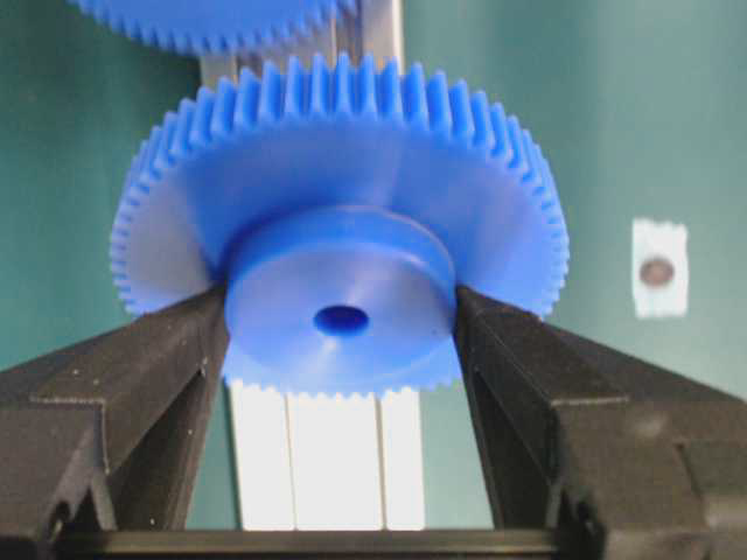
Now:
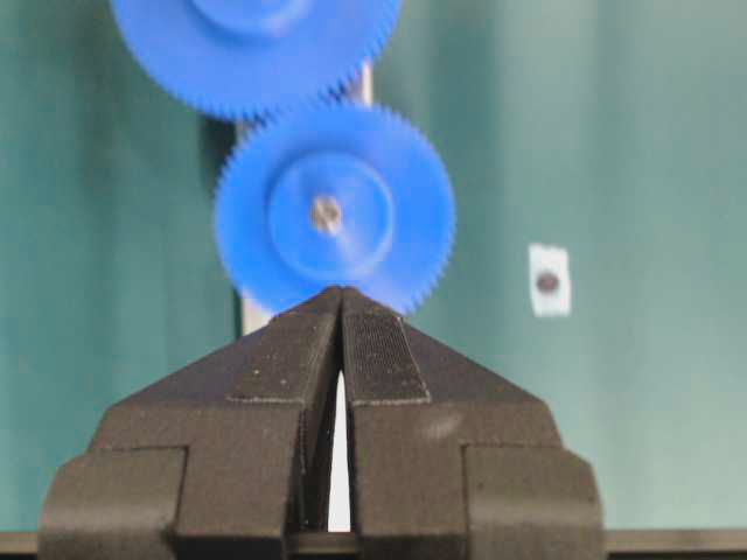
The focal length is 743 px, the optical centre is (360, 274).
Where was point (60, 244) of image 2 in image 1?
out of view
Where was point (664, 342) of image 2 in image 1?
out of view
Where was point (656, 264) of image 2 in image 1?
out of view
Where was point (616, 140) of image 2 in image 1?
out of view
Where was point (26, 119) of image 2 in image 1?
out of view
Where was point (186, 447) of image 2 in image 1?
on the gripper
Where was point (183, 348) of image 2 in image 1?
hidden
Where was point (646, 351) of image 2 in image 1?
out of view
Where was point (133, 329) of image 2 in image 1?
[72, 320]
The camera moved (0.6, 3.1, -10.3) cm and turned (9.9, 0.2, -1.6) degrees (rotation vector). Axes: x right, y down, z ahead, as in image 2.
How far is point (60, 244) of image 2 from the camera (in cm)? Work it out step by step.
Same point in image 1: out of view, so can't triangulate
Estimated depth ≈ 36.3 cm
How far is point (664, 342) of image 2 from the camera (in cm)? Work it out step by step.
Same point in image 1: out of view, so can't triangulate
Estimated depth ≈ 34.0 cm
